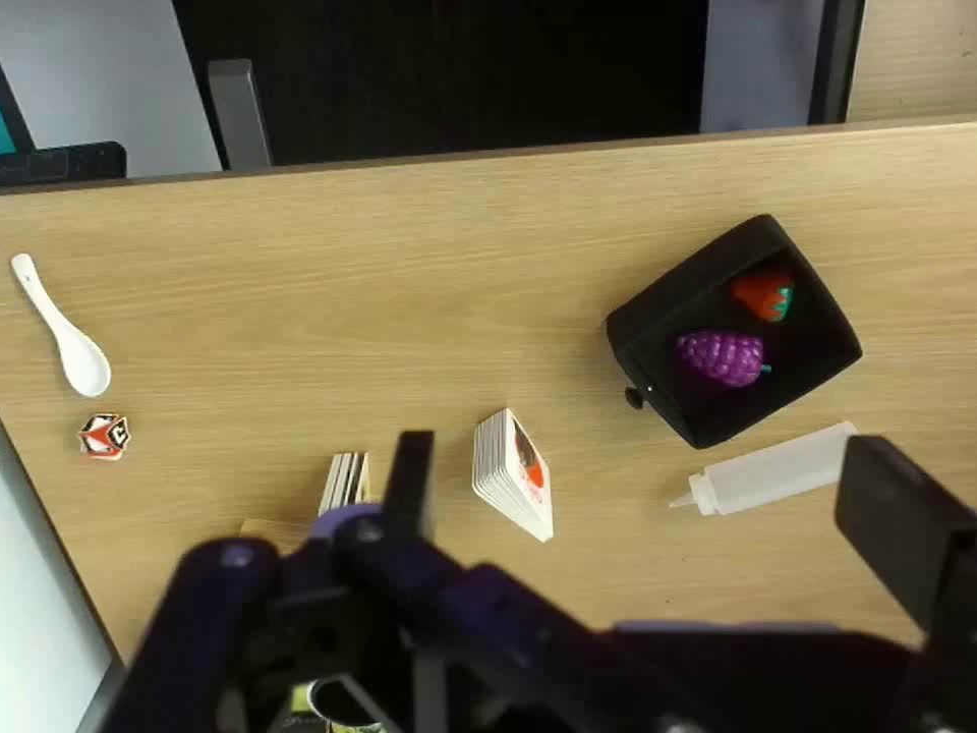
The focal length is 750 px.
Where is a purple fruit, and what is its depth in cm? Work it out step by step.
Position in the image: (727, 354)
Edges: (679, 353), (761, 363)
Size in pixels = √((761 − 679)² + (363 − 353)²) = 83 px
True size ≈ 7.2 cm
Distance from the camera = focal length × true size ÷ size in pixels = 750 × 7.2 ÷ 83 = 65.1 cm
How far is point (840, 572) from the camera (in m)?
0.867
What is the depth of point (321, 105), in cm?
134.9
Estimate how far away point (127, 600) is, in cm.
89.8
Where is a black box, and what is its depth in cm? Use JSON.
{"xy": [686, 303], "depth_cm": 60.8}
